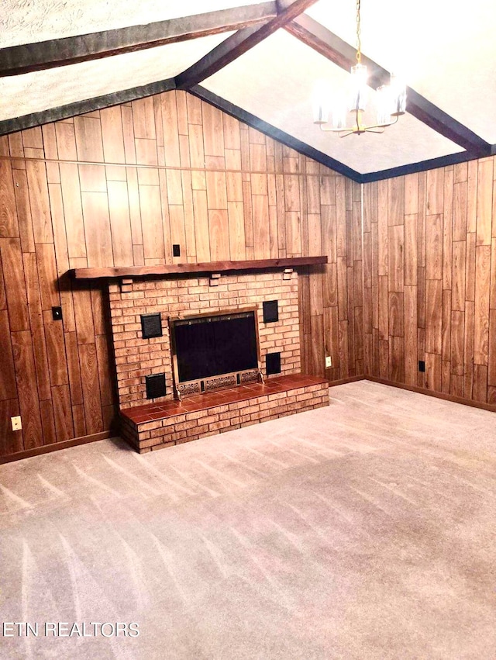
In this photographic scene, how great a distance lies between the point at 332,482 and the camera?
3.32 meters

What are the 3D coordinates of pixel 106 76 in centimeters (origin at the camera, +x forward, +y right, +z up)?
(344, -103, 185)

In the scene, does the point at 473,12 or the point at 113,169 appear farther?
the point at 113,169

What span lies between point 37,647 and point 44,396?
240 centimetres

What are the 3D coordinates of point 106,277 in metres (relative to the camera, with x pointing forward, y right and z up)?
(4.14, -1.24, 0.46)

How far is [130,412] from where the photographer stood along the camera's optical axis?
4297mm

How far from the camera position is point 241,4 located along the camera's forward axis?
286cm

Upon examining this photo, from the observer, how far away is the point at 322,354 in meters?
5.66

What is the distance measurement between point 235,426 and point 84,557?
2.06 metres

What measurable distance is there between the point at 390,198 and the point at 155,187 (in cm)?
267

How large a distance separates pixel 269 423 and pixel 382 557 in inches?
86.4

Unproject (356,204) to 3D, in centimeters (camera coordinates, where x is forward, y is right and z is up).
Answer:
(570, 131, 152)

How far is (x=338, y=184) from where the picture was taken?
18.1ft

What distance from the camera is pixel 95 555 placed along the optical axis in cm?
263

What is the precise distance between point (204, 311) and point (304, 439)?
1580 millimetres

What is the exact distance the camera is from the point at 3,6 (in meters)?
1.67

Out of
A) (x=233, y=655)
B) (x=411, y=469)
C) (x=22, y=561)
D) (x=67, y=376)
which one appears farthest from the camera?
(x=67, y=376)

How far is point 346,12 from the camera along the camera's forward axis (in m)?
3.00

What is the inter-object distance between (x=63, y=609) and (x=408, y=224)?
15.4 feet

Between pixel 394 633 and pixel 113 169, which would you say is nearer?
pixel 394 633

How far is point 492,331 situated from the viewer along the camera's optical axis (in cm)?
452

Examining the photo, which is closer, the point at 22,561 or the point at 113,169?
the point at 22,561

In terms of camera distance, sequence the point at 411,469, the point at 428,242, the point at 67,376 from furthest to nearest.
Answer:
the point at 428,242 → the point at 67,376 → the point at 411,469
